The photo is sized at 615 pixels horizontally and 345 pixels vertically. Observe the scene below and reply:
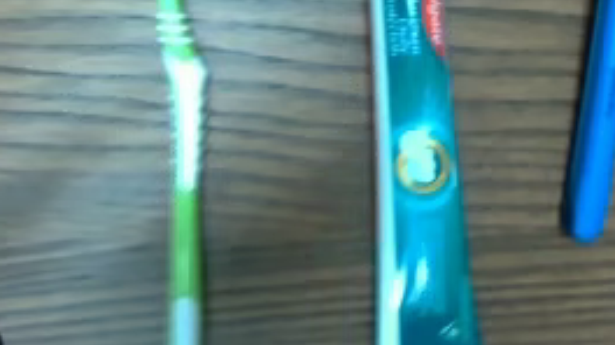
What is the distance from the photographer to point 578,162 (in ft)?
0.752

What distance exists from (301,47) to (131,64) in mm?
51

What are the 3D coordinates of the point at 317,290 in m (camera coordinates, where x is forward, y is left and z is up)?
(0.235, -0.003, -0.035)

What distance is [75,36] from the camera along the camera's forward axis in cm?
22.1

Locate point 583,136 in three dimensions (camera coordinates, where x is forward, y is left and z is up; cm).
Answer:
(22.7, -8.3, 1.1)

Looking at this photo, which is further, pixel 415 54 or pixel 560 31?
pixel 560 31

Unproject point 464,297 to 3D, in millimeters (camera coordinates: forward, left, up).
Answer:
(227, -46, -36)

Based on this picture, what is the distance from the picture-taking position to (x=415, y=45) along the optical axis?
0.687ft

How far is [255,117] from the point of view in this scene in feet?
0.748

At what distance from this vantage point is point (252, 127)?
22.8cm

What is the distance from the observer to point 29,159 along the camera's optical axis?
0.224 meters

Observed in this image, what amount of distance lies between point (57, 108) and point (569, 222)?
15.8 cm

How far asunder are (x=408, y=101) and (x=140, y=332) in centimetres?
10.5

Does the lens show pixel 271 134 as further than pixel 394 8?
Yes

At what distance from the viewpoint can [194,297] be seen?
228mm

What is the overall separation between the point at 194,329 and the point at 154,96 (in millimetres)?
70

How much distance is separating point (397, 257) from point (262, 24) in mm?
80

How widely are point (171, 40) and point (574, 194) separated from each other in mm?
128

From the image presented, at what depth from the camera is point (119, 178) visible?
0.743ft

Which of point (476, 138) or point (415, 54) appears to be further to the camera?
point (476, 138)

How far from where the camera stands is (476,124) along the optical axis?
0.234m
